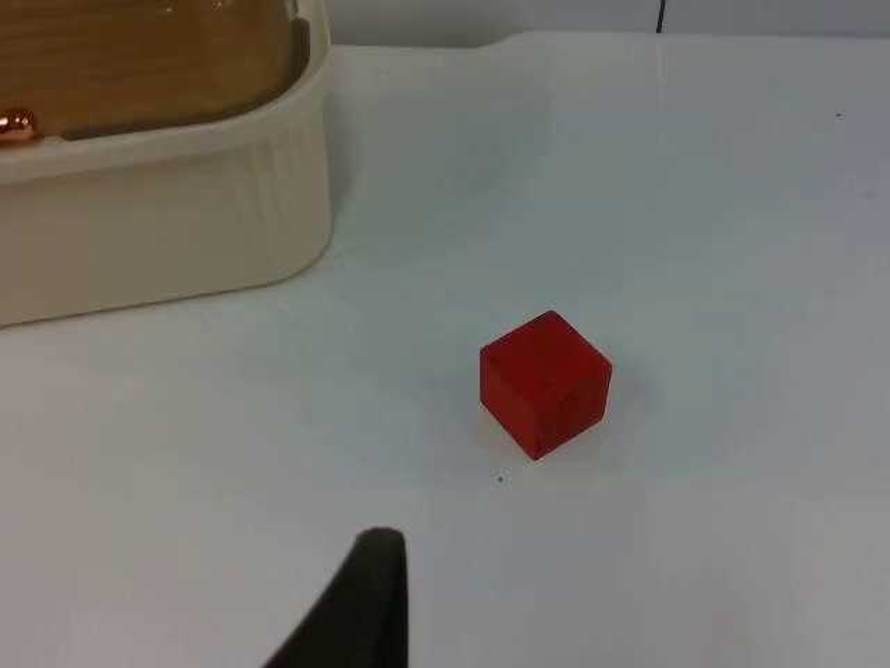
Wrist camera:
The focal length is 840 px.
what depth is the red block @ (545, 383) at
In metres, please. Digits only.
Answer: 0.427
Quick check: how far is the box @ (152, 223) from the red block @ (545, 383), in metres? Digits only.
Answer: 0.237
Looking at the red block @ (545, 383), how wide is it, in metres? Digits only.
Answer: 0.069
